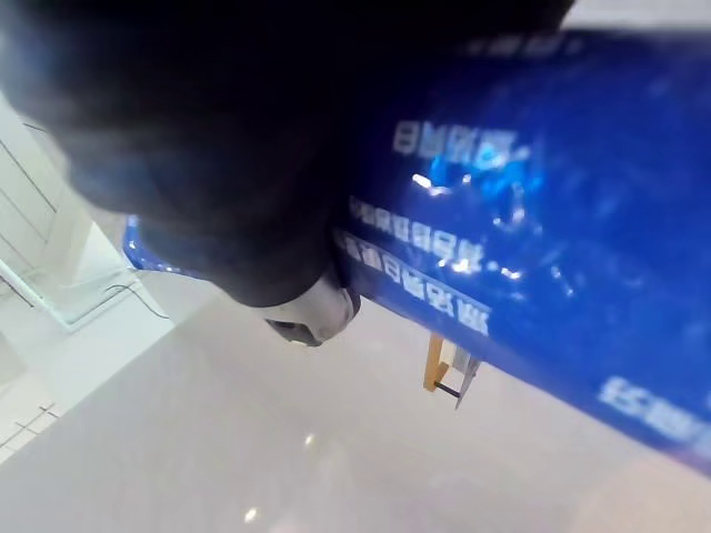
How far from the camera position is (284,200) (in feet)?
0.20

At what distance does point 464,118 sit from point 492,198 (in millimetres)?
13

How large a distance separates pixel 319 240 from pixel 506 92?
4.4 cm

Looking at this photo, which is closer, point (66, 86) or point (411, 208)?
point (66, 86)

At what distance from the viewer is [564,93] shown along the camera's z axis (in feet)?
0.15

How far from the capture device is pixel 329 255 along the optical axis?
8.4 cm

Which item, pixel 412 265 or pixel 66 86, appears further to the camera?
pixel 412 265

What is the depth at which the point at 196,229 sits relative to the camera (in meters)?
0.06

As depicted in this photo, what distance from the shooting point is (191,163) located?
5.0 cm

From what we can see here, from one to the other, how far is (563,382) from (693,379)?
17mm

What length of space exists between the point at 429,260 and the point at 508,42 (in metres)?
0.04

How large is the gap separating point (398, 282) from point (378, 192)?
0.79 inches

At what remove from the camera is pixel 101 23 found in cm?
3.7

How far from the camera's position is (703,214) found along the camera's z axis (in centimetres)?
3.9

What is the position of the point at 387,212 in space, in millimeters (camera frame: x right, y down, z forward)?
(8, -13, 67)

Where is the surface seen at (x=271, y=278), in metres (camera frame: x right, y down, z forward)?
(-0.017, 0.000, 0.075)

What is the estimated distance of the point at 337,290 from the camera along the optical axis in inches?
3.51

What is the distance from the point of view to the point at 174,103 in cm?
4.4

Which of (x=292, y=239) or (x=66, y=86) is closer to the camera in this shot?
(x=66, y=86)

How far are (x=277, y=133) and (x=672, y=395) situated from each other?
0.07 meters

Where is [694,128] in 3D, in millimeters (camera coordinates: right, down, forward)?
(42, -18, 39)
